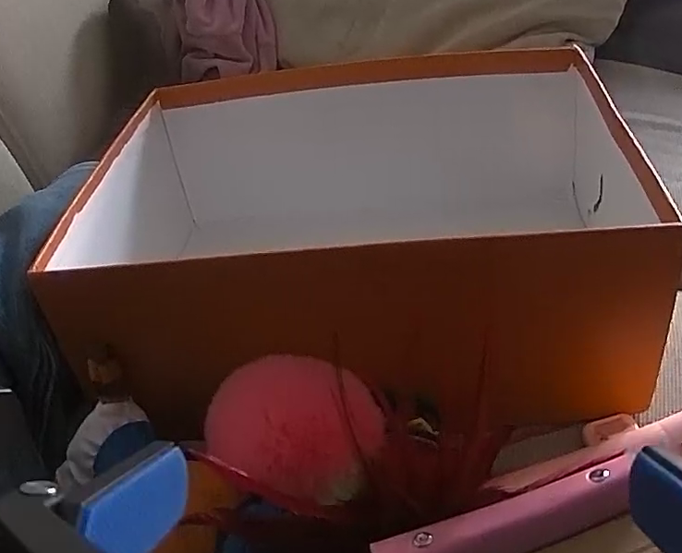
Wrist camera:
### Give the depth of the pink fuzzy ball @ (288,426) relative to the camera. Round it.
0.31 m

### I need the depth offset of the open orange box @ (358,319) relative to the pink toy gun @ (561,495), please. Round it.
0.07 m

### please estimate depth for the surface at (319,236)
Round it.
0.51 m

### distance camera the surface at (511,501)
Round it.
0.26 m

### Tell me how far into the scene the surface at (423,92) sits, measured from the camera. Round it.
0.46 m

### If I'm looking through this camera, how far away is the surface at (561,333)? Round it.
0.32 m

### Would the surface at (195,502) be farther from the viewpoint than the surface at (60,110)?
No

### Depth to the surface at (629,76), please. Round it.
0.65 m

